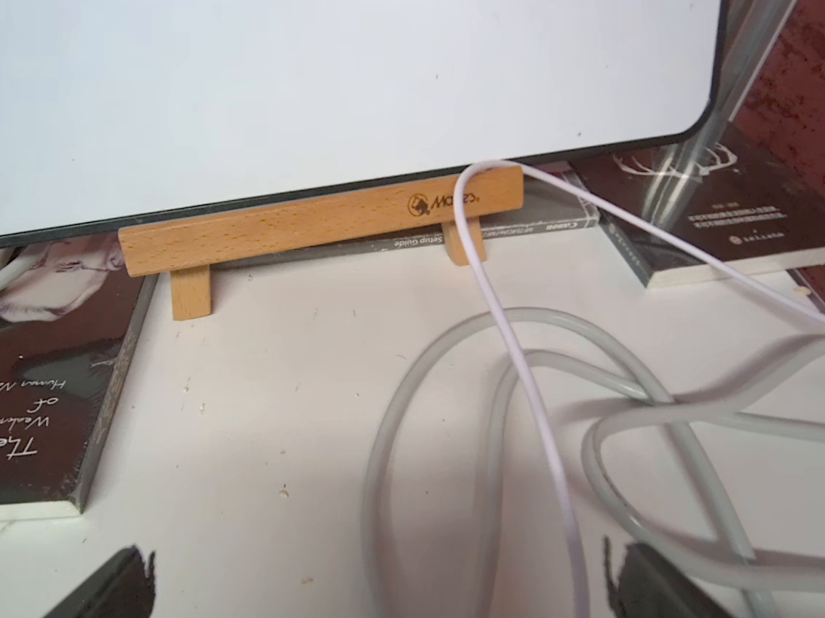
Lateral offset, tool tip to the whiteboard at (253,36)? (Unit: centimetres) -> Roughly 5.5cm to the left for the whiteboard at (253,36).
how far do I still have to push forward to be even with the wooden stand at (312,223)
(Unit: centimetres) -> 15.8cm forward.
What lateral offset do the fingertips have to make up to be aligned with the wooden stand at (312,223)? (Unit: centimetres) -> 3.1cm to the left.
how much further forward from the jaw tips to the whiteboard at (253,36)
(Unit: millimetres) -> Approx. 176mm.
